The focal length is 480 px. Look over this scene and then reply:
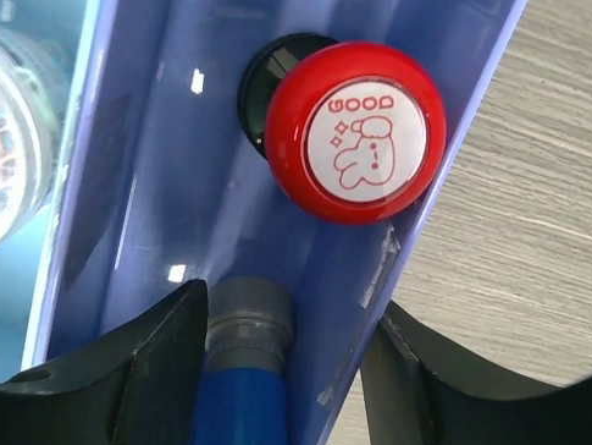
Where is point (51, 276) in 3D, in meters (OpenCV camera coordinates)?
(-0.056, 0.013, 0.108)

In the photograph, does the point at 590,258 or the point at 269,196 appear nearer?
the point at 269,196

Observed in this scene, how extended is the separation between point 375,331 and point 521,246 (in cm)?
12.3

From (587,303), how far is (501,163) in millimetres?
87

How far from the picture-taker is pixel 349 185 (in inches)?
4.02

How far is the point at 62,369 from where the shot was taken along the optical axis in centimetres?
7.6

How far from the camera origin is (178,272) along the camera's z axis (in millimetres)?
183

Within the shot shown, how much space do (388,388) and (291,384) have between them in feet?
0.19

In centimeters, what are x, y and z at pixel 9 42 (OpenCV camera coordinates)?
(-7.4, -4.6, 12.2)

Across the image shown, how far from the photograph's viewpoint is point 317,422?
4.97 inches

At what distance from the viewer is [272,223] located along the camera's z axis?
0.18m

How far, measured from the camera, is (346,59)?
0.316 feet

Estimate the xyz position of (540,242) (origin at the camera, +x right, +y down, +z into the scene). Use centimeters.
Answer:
(10.6, 0.9, 20.7)

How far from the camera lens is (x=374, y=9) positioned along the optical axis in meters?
0.16

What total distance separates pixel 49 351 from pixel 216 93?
0.315 ft

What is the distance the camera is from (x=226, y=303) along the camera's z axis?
15.8cm

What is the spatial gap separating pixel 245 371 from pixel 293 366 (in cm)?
1.9

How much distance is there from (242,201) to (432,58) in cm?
8.3

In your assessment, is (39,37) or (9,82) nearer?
(9,82)

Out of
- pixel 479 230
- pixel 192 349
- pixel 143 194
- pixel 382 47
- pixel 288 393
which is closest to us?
pixel 382 47

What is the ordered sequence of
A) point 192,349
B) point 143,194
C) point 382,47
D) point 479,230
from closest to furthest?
point 382,47, point 192,349, point 143,194, point 479,230

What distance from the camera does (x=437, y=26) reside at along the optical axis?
129 mm

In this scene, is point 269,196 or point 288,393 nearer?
point 288,393
